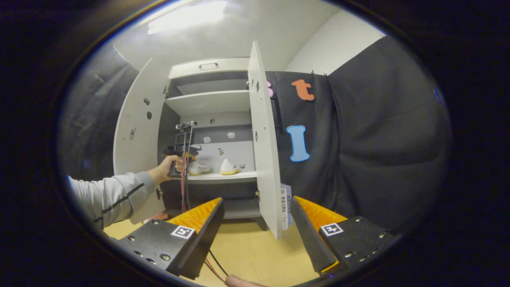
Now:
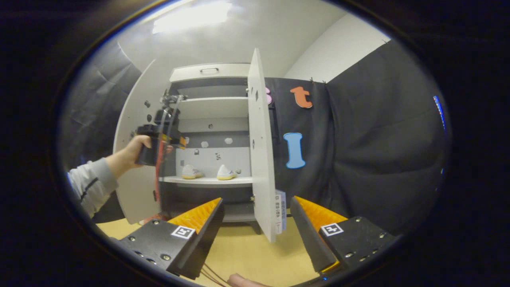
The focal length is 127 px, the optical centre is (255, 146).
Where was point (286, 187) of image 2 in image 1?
[291, 181]
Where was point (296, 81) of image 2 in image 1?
[297, 74]
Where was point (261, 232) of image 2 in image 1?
[267, 229]
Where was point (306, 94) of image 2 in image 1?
[308, 86]
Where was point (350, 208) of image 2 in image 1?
[356, 201]
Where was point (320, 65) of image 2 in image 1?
[320, 59]
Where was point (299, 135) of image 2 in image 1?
[302, 128]
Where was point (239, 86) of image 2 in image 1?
[239, 80]
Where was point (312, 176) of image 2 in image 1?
[317, 169]
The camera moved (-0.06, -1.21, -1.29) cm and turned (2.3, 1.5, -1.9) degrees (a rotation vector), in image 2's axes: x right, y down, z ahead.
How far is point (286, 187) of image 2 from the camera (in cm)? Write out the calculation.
Match in image 1: (291, 181)
Lens distortion: too large to triangulate
Depth ≈ 91.4 cm
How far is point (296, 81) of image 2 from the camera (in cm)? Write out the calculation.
Match in image 1: (297, 74)
Lens distortion: too large to triangulate
Depth ≈ 111.1 cm
